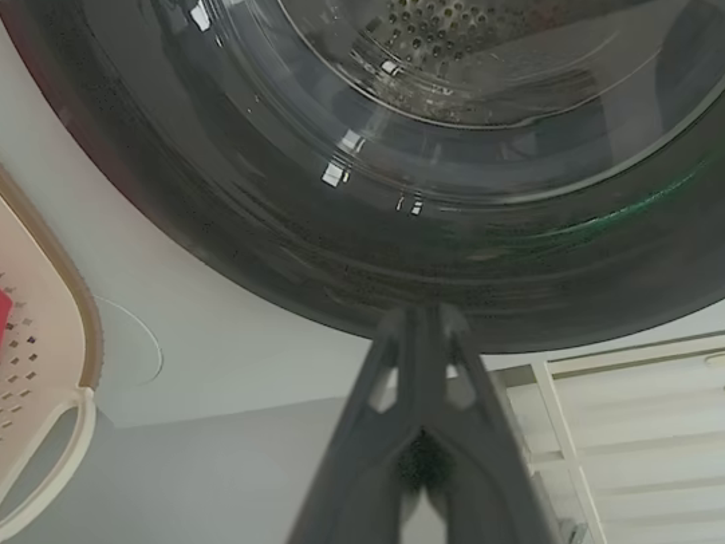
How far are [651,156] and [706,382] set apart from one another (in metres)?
1.563

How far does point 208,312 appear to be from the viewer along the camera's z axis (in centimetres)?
54.7

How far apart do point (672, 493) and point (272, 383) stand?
5.900 feet

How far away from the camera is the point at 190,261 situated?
1.708 feet

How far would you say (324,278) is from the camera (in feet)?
1.455

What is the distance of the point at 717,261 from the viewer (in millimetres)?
370

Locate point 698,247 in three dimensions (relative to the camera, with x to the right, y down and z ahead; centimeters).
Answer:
(20.3, -1.5, 37.3)

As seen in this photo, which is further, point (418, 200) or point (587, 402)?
point (587, 402)

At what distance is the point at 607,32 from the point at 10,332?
0.461 metres

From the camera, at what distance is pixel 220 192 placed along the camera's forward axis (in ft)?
1.426

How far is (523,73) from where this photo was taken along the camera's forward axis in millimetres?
400

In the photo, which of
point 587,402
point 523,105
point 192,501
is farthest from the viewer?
point 587,402

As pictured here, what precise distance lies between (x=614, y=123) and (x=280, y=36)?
0.226 m

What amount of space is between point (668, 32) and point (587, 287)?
0.160 meters

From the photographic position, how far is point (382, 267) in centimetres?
43.5

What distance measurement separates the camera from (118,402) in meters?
0.637

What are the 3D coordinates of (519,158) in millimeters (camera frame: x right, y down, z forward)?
(103, -75, 416)

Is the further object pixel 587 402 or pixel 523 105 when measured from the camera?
pixel 587 402

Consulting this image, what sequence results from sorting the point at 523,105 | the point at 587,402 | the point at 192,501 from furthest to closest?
1. the point at 587,402
2. the point at 192,501
3. the point at 523,105

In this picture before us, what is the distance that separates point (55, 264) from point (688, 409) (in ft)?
5.691

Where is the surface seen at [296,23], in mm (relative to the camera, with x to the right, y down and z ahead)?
(-43, -167, 434)

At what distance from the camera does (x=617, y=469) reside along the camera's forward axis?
75.49 inches
